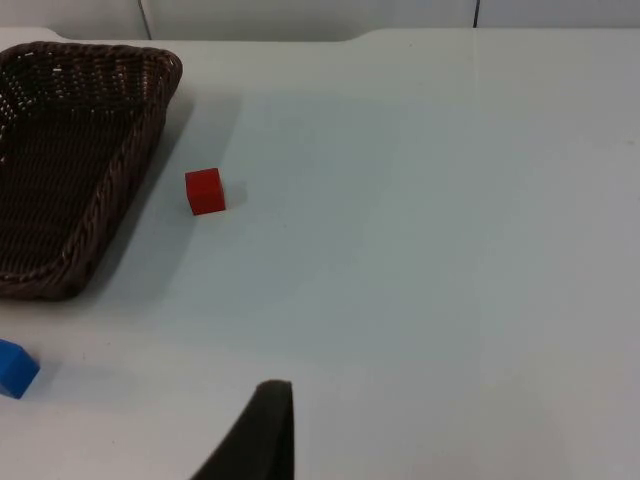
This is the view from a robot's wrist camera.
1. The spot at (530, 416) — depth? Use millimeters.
roughly 413 mm
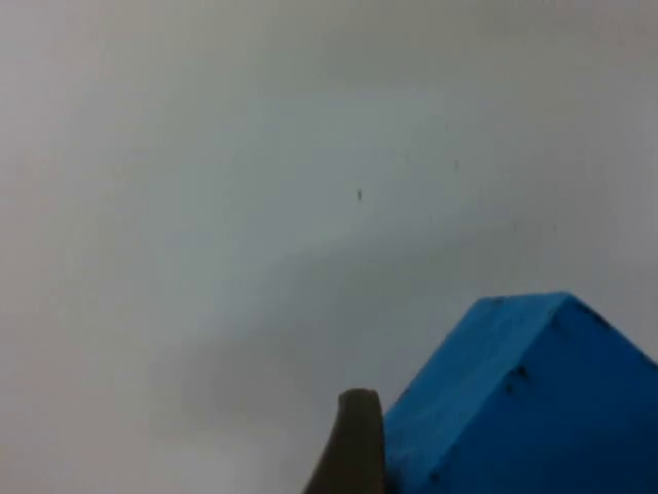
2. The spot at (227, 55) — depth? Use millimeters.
roughly 160 mm
